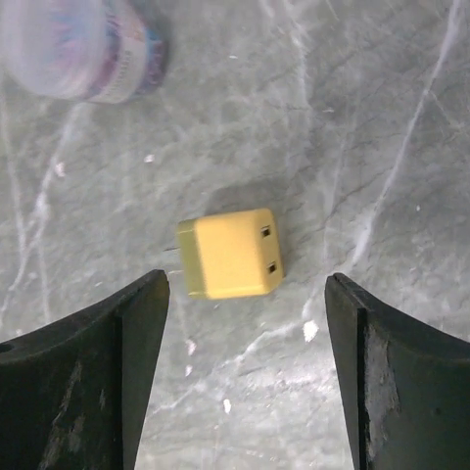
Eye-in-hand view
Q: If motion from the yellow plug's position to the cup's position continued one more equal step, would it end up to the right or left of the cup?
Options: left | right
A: left
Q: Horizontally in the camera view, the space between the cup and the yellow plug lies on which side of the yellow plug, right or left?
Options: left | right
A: left
